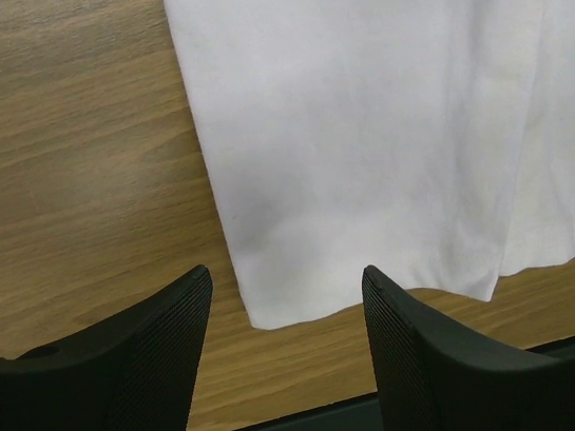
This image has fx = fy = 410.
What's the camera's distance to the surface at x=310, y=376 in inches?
9.5 inches

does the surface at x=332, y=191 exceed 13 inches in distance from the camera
nope

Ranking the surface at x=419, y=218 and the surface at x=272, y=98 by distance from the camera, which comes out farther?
the surface at x=419, y=218

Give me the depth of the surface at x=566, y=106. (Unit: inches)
6.9 inches

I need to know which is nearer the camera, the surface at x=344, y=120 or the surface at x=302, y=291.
the surface at x=344, y=120

